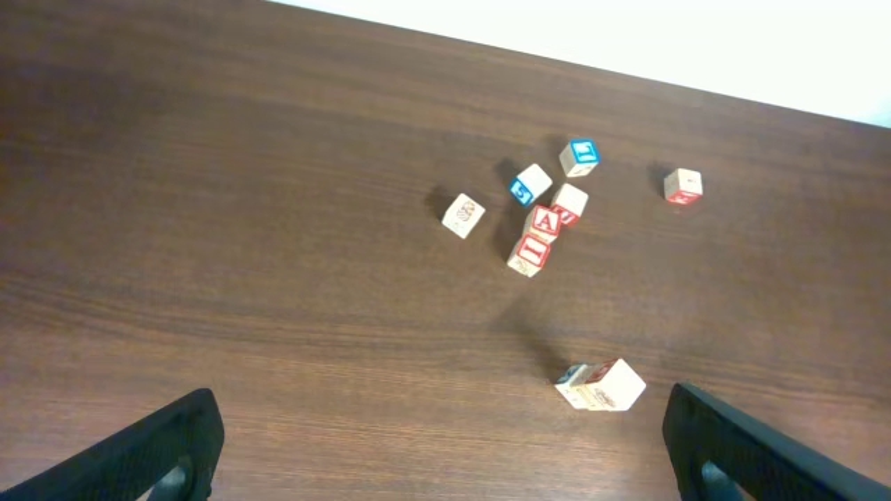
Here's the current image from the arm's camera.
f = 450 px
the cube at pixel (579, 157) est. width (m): 0.045
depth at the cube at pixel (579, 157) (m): 0.524
